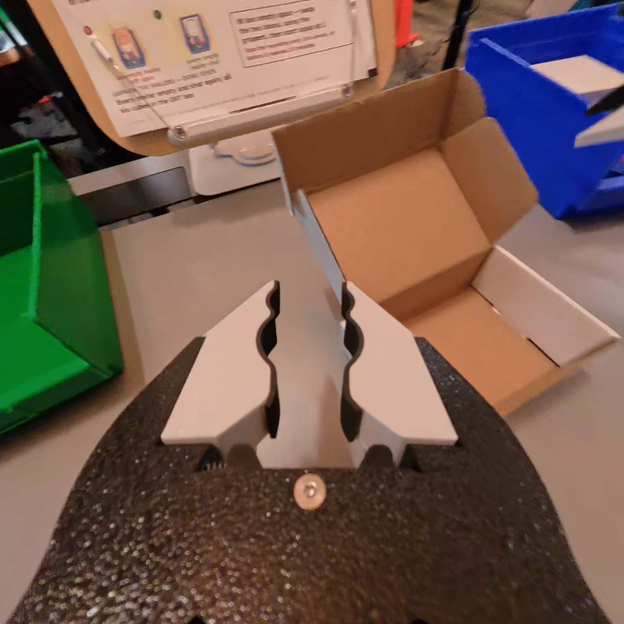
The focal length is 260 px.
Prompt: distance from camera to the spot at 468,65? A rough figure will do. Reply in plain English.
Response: Seen from the camera, the spot at 468,65 lies at a depth of 0.38 m.

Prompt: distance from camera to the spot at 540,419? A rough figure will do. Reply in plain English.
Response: Seen from the camera, the spot at 540,419 lies at a depth of 0.20 m.

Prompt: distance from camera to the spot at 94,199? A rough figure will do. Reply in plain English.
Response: Seen from the camera, the spot at 94,199 lies at a depth of 0.41 m.

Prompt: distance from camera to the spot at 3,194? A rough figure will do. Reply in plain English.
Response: Seen from the camera, the spot at 3,194 lies at a depth of 0.31 m.

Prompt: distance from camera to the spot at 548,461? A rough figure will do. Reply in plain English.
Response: Seen from the camera, the spot at 548,461 lies at a depth of 0.19 m.

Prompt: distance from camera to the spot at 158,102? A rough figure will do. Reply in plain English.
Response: Seen from the camera, the spot at 158,102 lies at a depth of 0.27 m.

